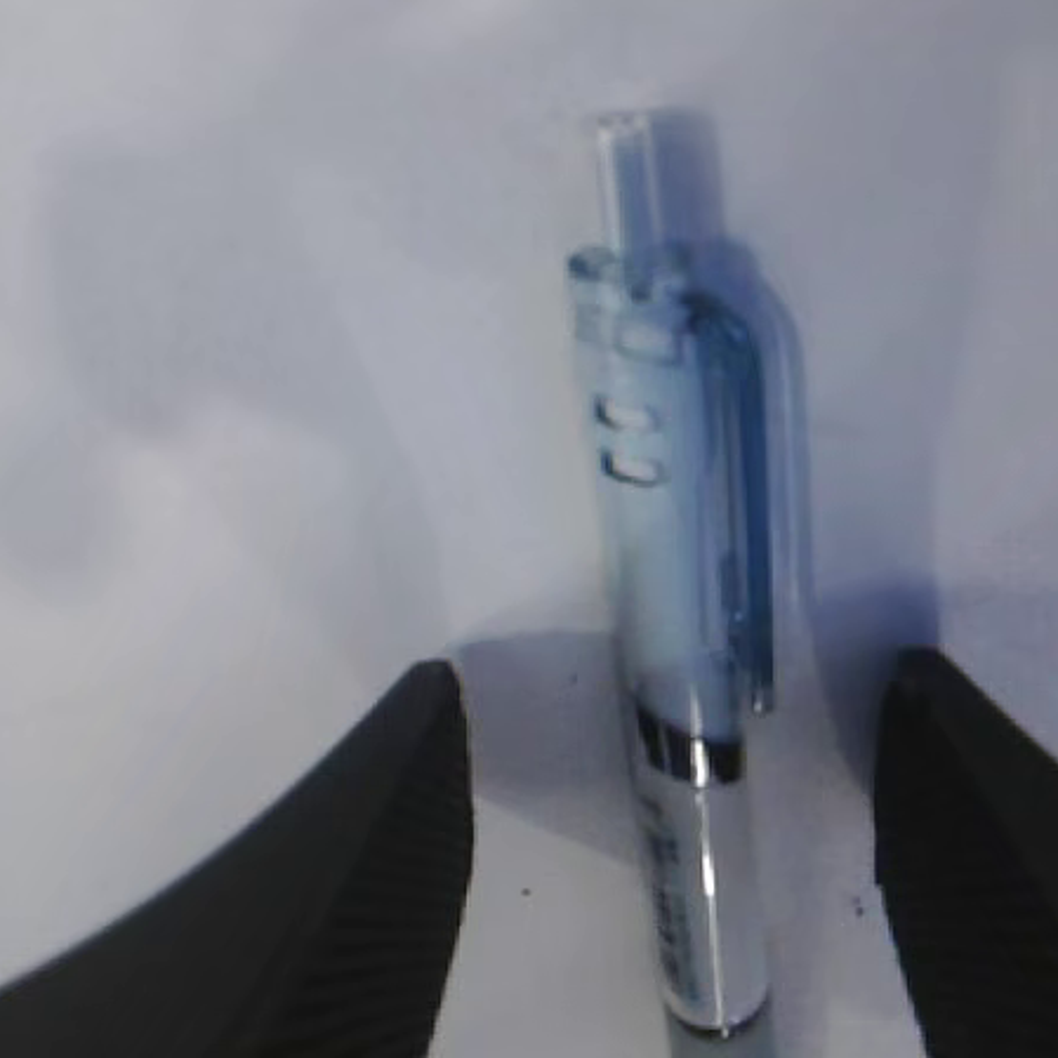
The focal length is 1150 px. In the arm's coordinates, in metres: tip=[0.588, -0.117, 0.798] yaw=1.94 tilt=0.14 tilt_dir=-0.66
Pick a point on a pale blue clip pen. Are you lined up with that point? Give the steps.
Pale blue clip pen: at (684, 637)
Where the gripper would land: (664, 691)
Offset right in the image ≈ 0.003 m
Offset up in the image ≈ 0.014 m
Image right, in the arm's axes = (cos(yaw), sin(yaw)) = (cos(1.94), sin(1.94)) = (-0.361, 0.933)
Image up, in the arm's axes = (-sin(yaw), cos(yaw)) = (-0.933, -0.361)
Move = offset right × image right + offset up × image up = 0.003 × (-0.361, 0.933) + 0.014 × (-0.933, -0.361) = (-0.014, -0.002) m
Goal = tip + move = (0.588, -0.117) + (-0.014, -0.002) = (0.574, -0.119) m
Distance to move = √((-0.014)² + (-0.002)²) = 0.014 m
Lined up (within 0.02 m)? 0.014 < 0.02, so yes
